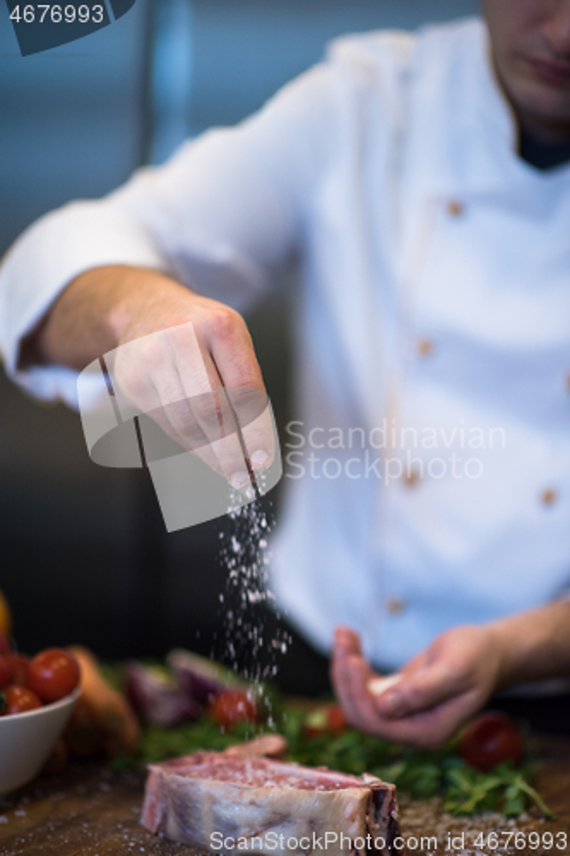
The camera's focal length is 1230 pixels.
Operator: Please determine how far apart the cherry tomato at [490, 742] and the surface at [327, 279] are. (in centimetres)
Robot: 30 cm
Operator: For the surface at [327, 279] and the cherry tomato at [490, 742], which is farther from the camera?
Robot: the surface at [327, 279]
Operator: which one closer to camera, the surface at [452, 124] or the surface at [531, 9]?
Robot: the surface at [531, 9]
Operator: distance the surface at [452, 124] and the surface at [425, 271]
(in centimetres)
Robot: 9 cm
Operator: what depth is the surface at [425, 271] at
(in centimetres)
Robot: 74 cm
